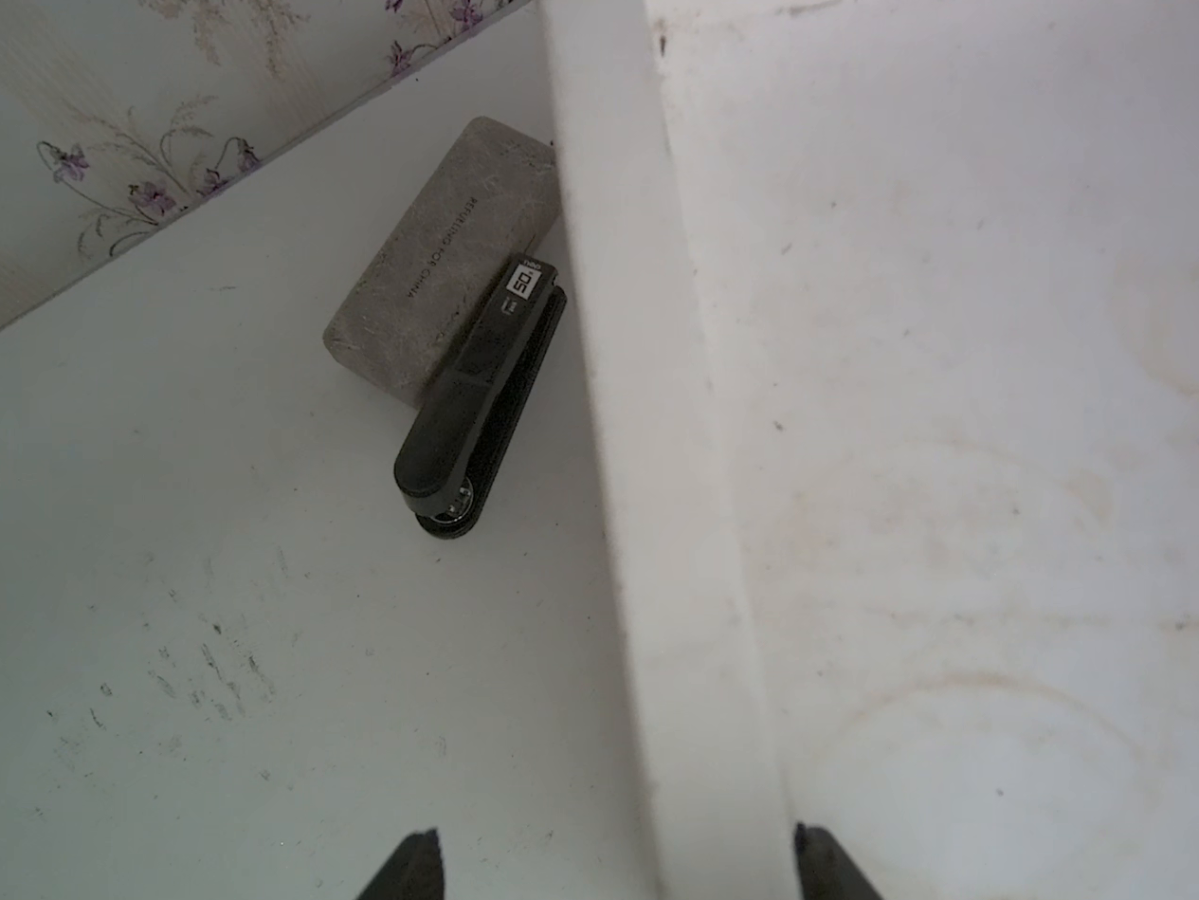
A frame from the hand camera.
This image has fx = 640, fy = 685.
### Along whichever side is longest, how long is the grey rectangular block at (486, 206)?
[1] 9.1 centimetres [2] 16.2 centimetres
2

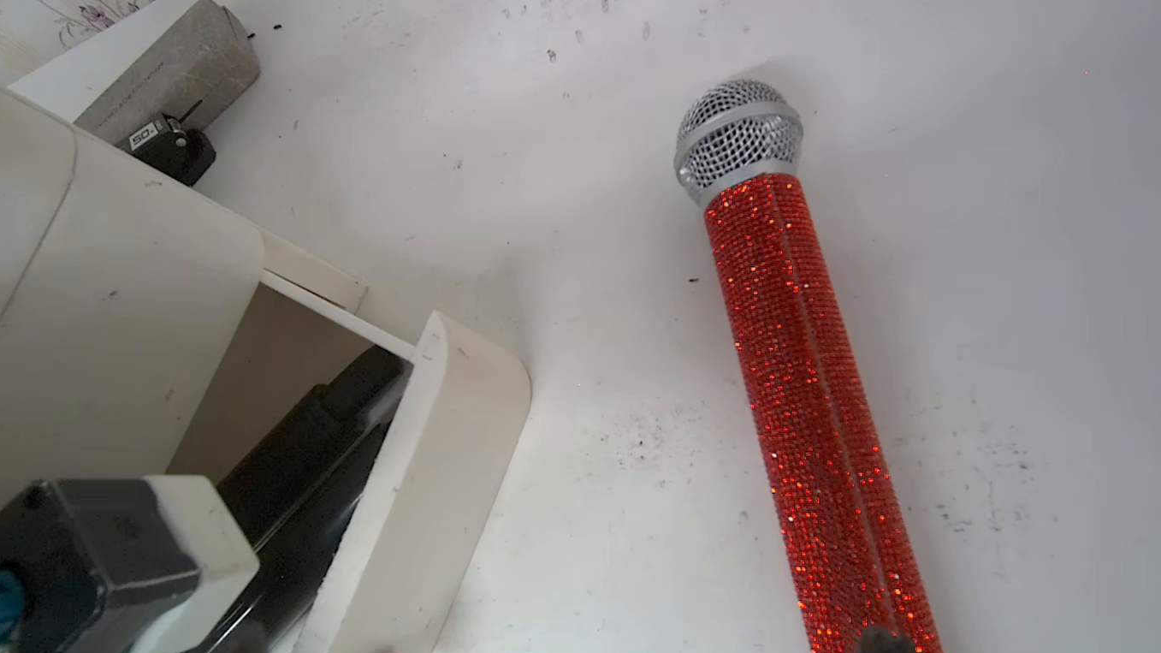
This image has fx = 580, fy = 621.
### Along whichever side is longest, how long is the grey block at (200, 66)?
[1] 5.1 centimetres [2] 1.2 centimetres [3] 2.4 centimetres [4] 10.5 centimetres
4

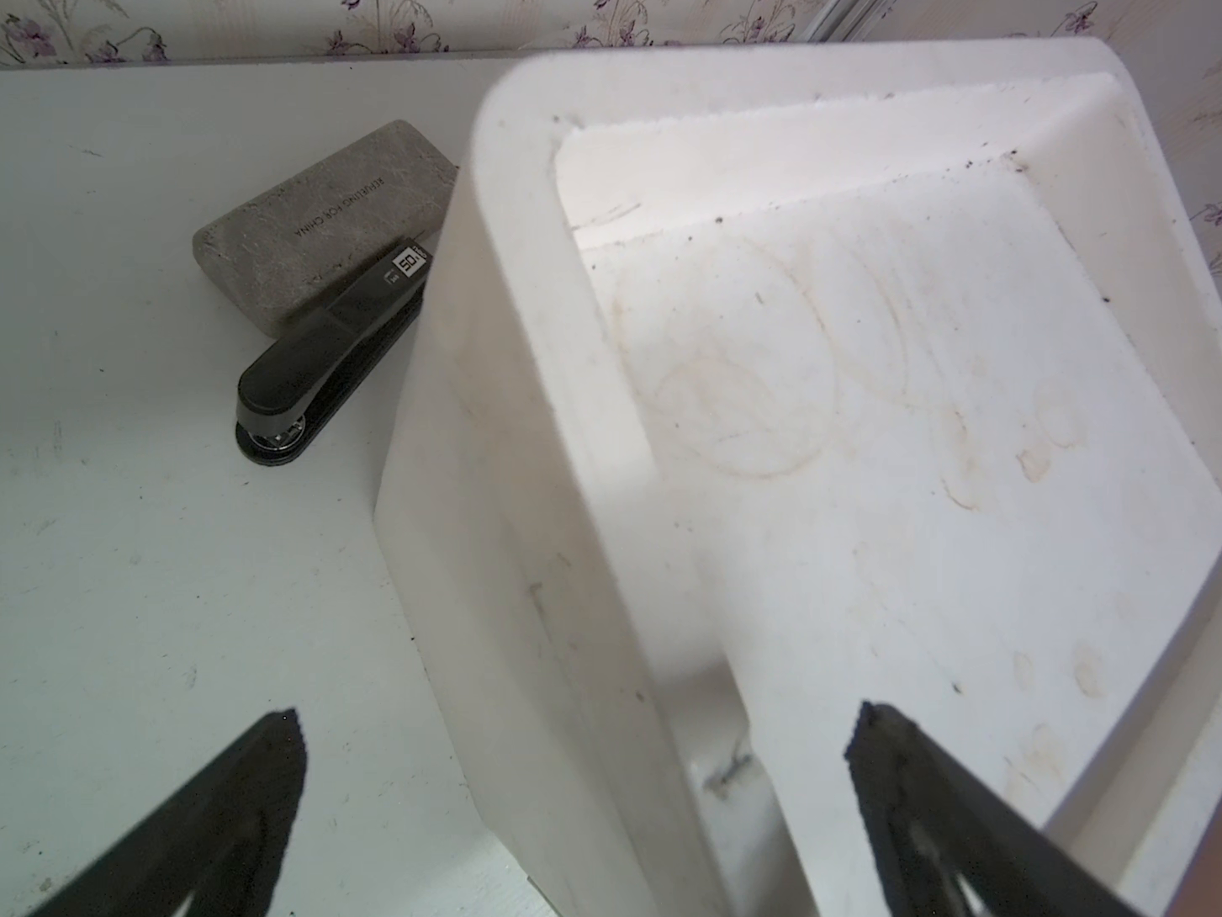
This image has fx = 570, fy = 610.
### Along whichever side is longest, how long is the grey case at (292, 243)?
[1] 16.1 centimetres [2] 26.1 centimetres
1

